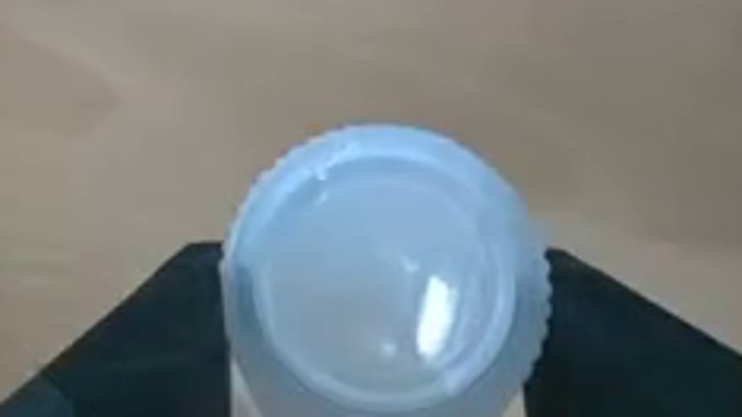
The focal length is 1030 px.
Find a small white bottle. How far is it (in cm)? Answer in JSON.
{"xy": [377, 298], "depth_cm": 9.6}
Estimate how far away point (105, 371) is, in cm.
7.6
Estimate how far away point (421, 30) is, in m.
0.215
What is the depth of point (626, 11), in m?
0.212
